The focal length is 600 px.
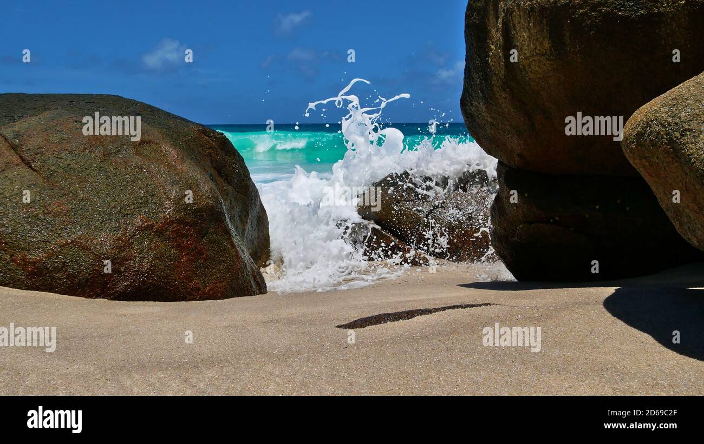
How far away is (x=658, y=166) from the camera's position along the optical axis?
249 centimetres

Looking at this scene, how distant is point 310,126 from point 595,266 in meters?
48.8

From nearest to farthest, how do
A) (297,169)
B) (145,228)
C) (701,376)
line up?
(701,376), (145,228), (297,169)

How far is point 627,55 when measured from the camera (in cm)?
353

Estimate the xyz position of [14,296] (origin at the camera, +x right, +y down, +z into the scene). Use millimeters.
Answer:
(-1989, 440, 3520)

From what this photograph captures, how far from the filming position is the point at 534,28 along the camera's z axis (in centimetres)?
365

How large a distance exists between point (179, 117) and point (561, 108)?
11.0 feet

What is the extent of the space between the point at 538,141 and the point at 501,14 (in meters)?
0.90

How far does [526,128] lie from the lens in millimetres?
4160

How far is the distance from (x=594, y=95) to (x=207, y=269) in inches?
112

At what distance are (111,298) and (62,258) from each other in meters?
0.40

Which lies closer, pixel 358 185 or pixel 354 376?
pixel 354 376

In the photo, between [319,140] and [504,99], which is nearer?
[504,99]

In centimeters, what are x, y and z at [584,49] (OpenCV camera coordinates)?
(139, -104, 358)

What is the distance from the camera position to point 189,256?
4.19 metres

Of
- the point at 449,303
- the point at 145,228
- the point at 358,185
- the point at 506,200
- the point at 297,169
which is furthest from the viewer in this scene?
the point at 297,169

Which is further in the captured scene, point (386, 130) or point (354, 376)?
point (386, 130)

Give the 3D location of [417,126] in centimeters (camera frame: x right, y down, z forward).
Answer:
(593, -867, 5434)

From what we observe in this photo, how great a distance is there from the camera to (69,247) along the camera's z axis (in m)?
3.87

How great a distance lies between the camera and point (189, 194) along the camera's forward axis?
429cm

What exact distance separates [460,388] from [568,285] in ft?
7.08

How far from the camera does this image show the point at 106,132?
4.59 m

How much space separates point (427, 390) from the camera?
6.98 ft
